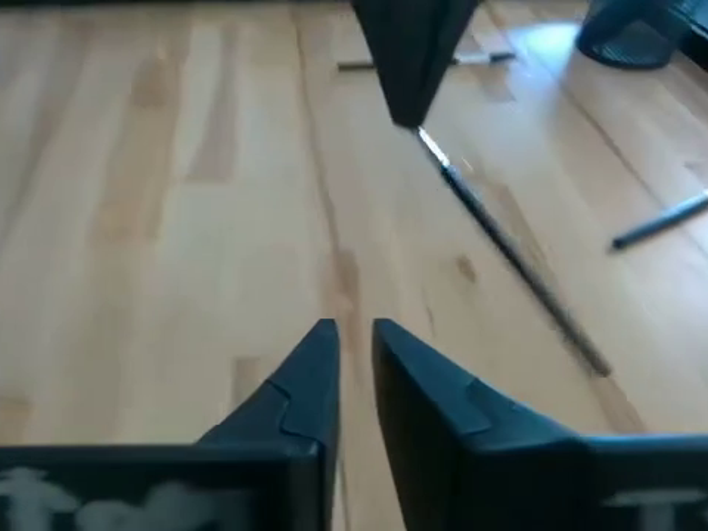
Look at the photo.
How much farther forward along the tool axis is the dark handle near (698,204) than the fingertips?
The along-axis distance from the fingertips to the dark handle near (698,204) works out to 201 mm.
hmm, the dark handle near (698,204)... left of my hand or right?
In the photo, the dark handle near (698,204) is found to the right of the gripper.
